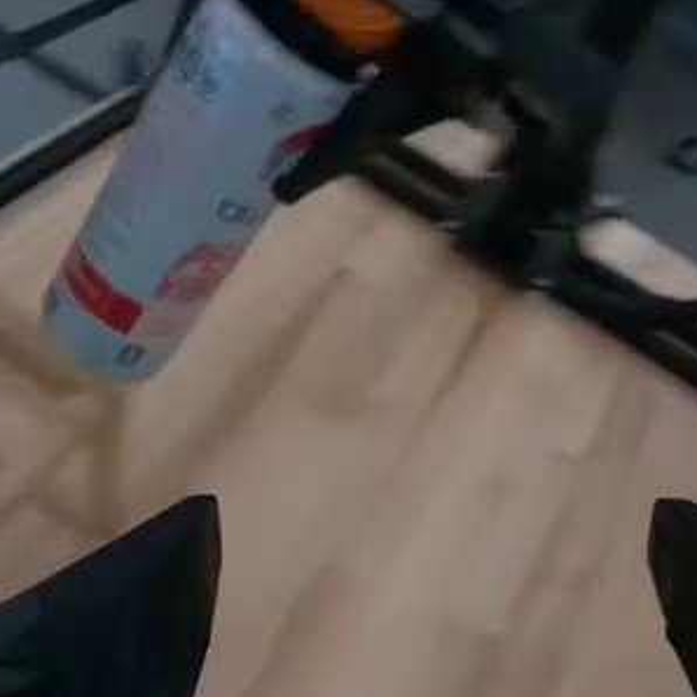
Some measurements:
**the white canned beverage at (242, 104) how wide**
~5.5 cm

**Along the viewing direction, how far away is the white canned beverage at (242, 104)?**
~24.1 cm

